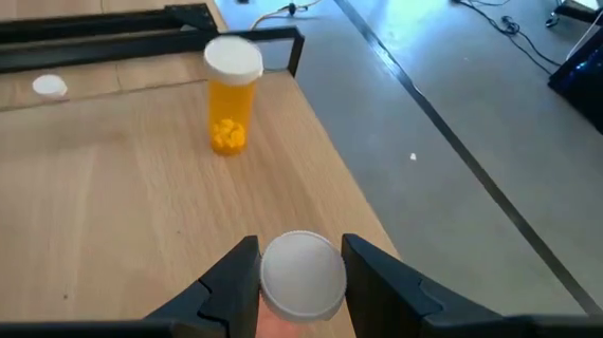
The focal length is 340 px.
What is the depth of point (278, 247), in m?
0.10
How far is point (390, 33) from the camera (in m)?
2.10
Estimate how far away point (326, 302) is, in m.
0.09
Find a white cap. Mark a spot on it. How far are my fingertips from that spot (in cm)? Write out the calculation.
Where the fingertips would meet: pixel (305, 248), depth ≈ 10.9 cm
White cap: pixel (303, 274), depth ≈ 9.7 cm
Forward = object depth − fingertip depth = 9.7 − 10.9 = -1.2 cm
Right of the fingertips ≈ -0.2 cm
Down from the fingertips ≈ 0.5 cm
Straight-line distance = √(forward² + right² + down²) = √((-1.2)² + (-0.2)² + 0.5²) = 1.3 cm
